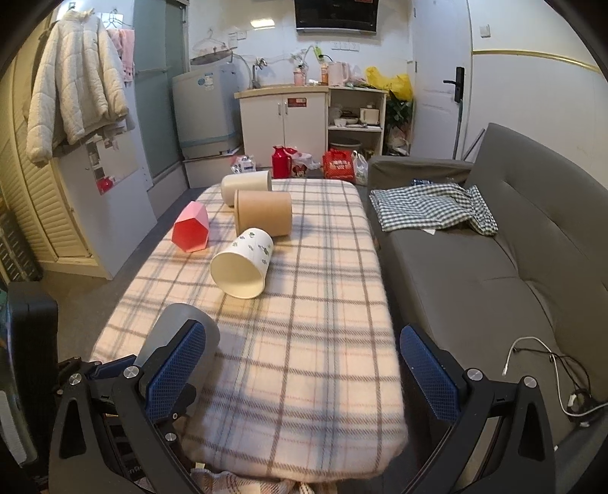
From one end to the other, the white printed paper cup at <239, 268> is roughly four inches.
A gripper closing on the white printed paper cup at <239, 268> needs an opening of about three inches.
Checking the brown paper tub at <266, 211> against the white printed paper cup at <239, 268>, the one with less depth is the white printed paper cup.
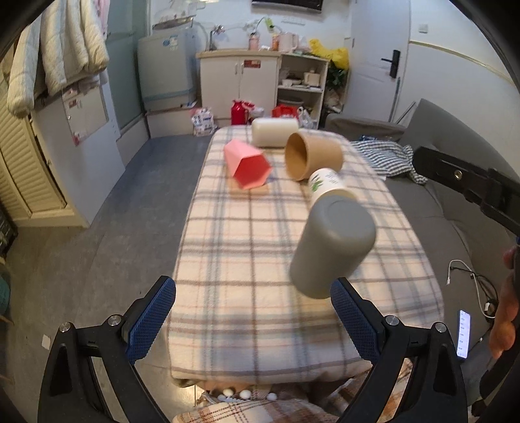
Checking the pink hexagonal cup at <248, 165> against the white printed cup at <324, 182>, the one with less depth is the white printed cup.
